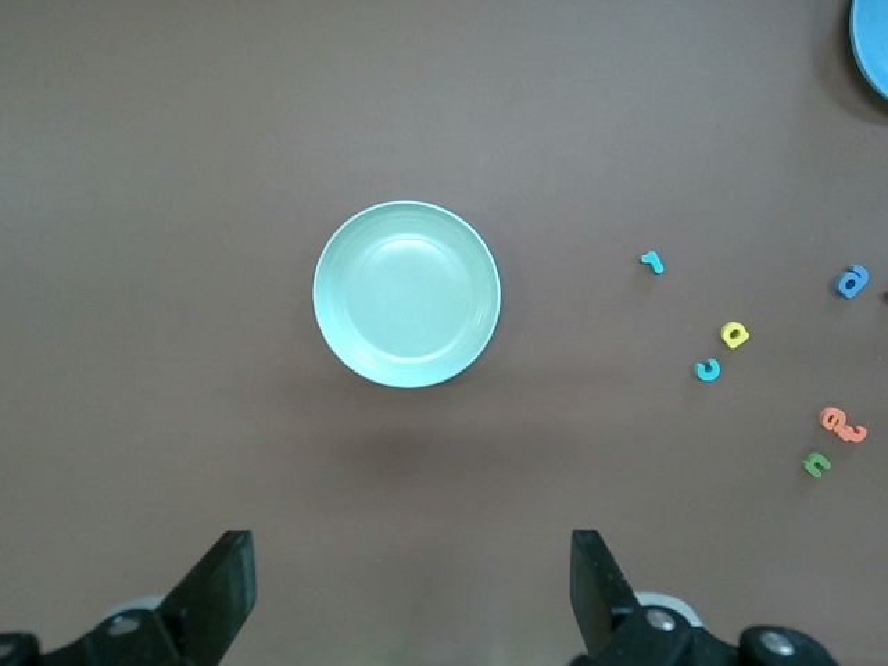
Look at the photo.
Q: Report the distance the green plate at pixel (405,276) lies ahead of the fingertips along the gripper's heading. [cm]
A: Approx. 43.0 cm.
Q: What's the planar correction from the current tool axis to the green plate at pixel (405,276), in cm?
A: Just 3.7 cm to the left and 9.2 cm up.
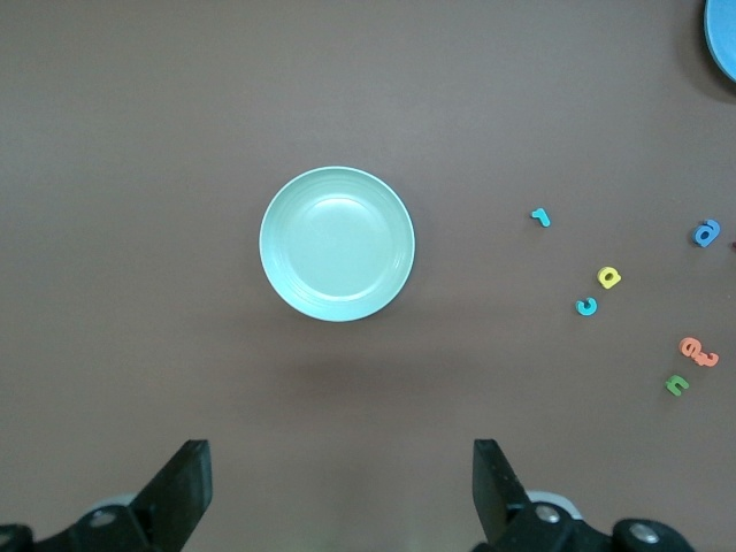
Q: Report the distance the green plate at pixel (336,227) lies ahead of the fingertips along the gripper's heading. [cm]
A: Approx. 42.9 cm.
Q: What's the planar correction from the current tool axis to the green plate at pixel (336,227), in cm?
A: Just 3.7 cm to the left and 9.5 cm up.
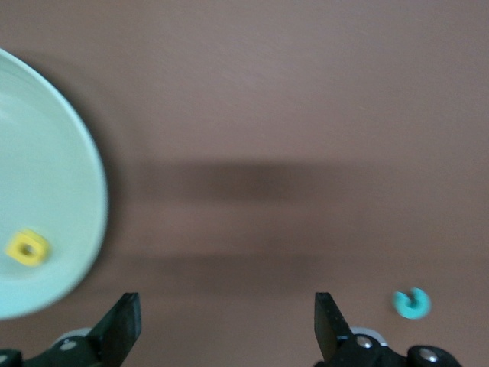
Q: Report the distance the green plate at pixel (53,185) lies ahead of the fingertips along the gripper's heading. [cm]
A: Approx. 5.8 cm.
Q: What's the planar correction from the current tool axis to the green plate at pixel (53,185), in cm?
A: Just 13.3 cm to the left and 5.8 cm up.
